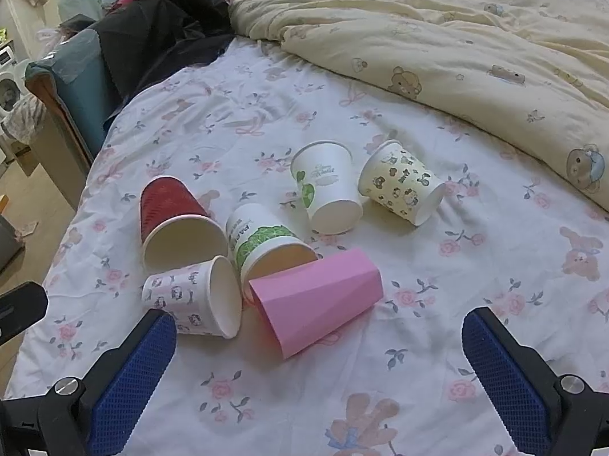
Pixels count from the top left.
Toward the pink-patterned white cup at (196, 298) in the image: is the cream animal-print cup at (399, 184) moved up or down?
Answer:
Down.
Taking the red ribbed cup at (171, 212) as the starting point, is the pink faceted cup at (316, 301) up or down in the frame?
Answer:
Down.
camera frame: the location of the green-banded paper cup at (265, 241) relative to the red ribbed cup at (171, 212), as left/right, up/down, forward/back distances? Use centimetres. A rough figure will do.
Answer:
Right by 9 centimetres, then down by 2 centimetres, then back by 2 centimetres.
Compared to the pink faceted cup at (316, 301), is the pink-patterned white cup at (196, 298) more to the left or to the right in this photo?
Answer:
Left.
In this image, would the pink-patterned white cup at (196, 298) be right or left of the cream animal-print cup at (399, 184)?
Answer:
Left.
